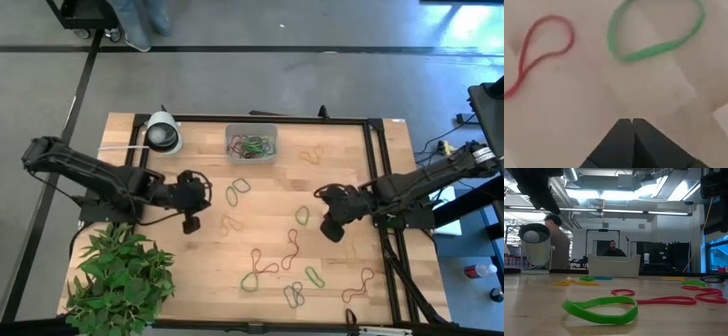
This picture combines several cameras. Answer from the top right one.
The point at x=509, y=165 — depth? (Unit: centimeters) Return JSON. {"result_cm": 23.8}
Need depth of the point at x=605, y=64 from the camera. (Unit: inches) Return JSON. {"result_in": 8.9}
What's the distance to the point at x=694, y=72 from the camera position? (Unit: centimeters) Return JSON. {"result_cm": 21.6}
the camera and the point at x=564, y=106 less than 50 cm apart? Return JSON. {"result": true}
